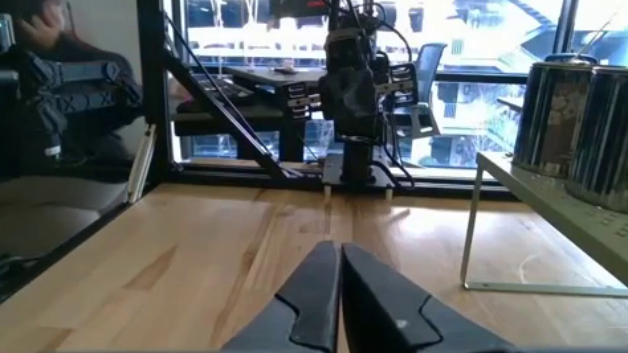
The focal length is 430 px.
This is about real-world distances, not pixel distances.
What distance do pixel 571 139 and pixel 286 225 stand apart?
385 mm

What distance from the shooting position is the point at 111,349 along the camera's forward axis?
35.2 centimetres

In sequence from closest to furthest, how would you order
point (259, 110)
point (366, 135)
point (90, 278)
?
point (90, 278) → point (366, 135) → point (259, 110)

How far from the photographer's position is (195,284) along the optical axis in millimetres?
455

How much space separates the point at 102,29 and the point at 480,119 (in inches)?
135.45

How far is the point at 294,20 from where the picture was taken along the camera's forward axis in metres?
1.467

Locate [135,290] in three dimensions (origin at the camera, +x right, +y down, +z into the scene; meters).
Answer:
(-0.187, 0.120, 0.441)

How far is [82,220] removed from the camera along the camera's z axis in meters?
0.598

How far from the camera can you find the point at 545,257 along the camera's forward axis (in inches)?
21.68

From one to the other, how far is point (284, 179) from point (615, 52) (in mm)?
3877

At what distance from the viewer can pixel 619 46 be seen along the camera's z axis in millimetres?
3526

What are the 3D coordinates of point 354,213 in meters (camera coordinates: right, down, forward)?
(0.063, 0.058, 0.670)

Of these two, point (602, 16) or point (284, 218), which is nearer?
point (284, 218)

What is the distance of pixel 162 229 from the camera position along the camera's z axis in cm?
58.8

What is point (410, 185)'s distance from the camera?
0.757 meters

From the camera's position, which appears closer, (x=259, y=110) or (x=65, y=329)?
(x=65, y=329)

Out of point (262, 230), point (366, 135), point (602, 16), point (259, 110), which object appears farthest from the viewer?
point (602, 16)

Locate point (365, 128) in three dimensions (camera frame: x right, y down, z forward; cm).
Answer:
(8.5, -7.9, 72.0)

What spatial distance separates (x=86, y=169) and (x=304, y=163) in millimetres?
415

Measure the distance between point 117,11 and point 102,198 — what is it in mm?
331

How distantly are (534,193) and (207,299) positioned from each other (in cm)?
31.5

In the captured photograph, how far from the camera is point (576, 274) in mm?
512

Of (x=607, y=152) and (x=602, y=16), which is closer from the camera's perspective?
(x=607, y=152)
